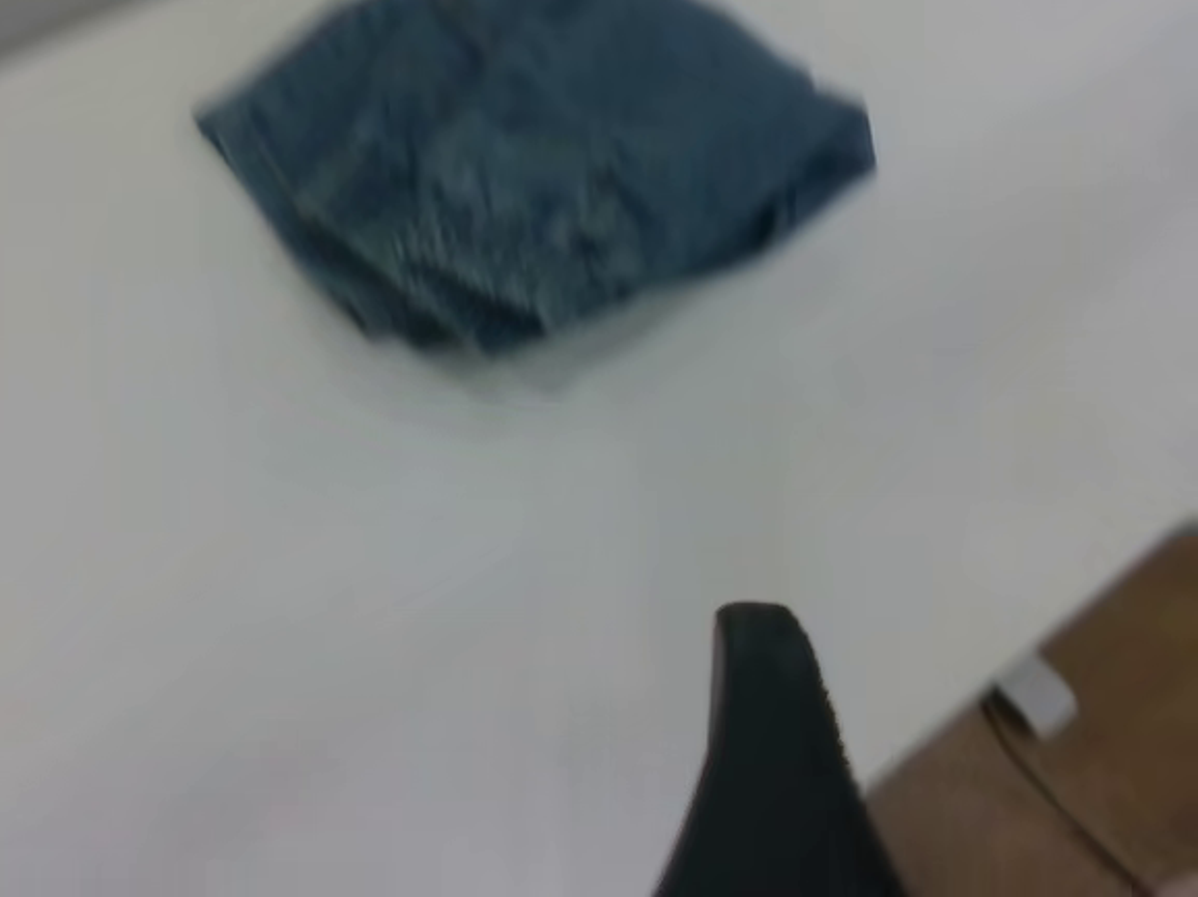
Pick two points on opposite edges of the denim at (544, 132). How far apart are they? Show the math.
True span ≈ 25.4 cm
Edge pixels: (300, 260), (743, 29)
Apparent span = √((743 − 300)² + (260 − 29)²) = 500 px
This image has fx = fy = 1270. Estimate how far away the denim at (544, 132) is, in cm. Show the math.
Depth = focal length × true span / apparent span = 1270 × 25.4 / 500 = 64.5 cm
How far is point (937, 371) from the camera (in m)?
0.595
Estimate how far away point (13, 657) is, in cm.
51.9
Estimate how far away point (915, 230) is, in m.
0.638
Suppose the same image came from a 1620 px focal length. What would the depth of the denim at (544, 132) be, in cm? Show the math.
Depth = focal length × true span / apparent span = 1620 × 25.4 / 500 = 82.3 cm
